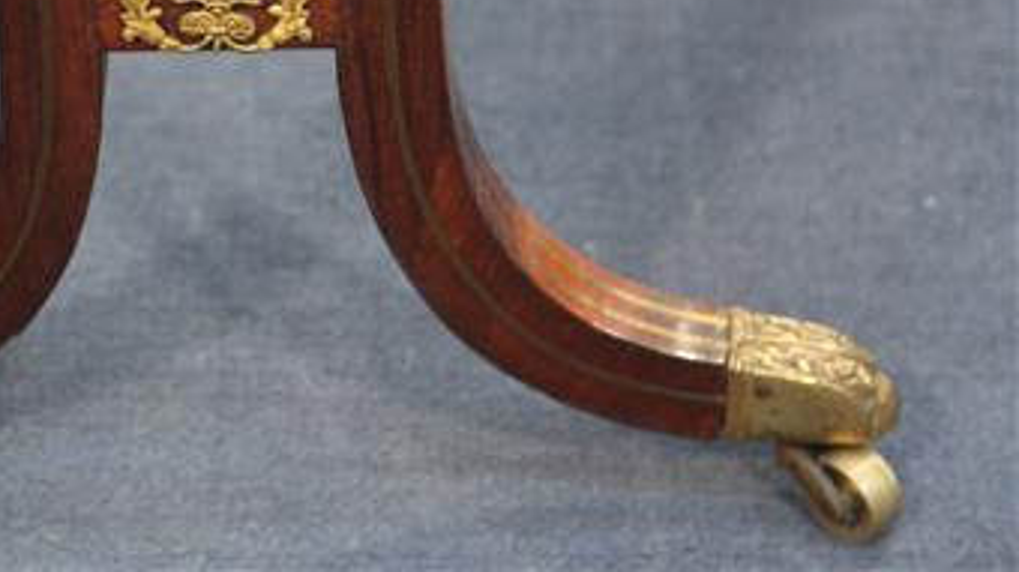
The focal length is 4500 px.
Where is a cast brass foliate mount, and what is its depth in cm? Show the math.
Location: (816, 417)
Edges: (747, 309), (885, 528)
Apparent size = √((885 - 747)² + (528 - 309)²) = 259 px
True size ≈ 6.0 cm
Distance = focal length · true size / apparent size = 4500 · 6.0 / 259 = 104.2 cm
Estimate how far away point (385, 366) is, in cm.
110.3
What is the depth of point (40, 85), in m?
0.990
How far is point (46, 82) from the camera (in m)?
0.989
